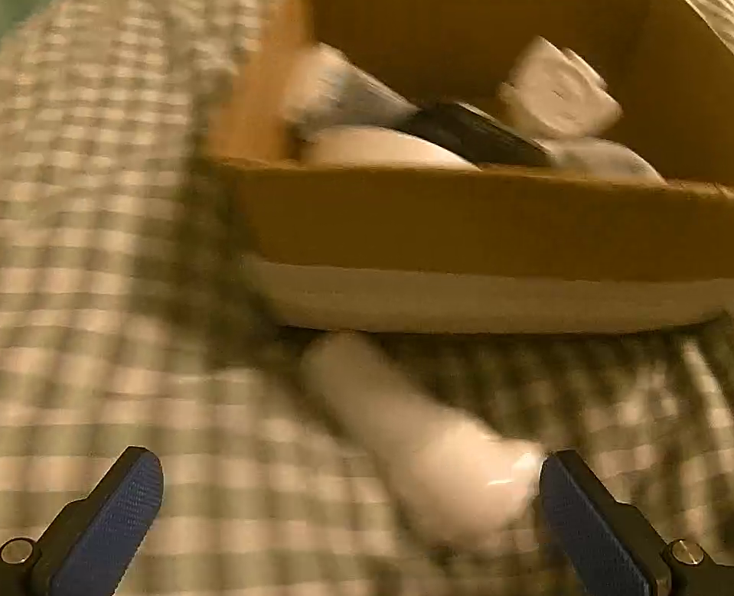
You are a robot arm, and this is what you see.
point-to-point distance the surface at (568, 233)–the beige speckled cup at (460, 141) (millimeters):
Not visible
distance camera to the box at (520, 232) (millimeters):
128
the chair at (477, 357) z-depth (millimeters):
No chair in view
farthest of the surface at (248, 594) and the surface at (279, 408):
surface at (279, 408)
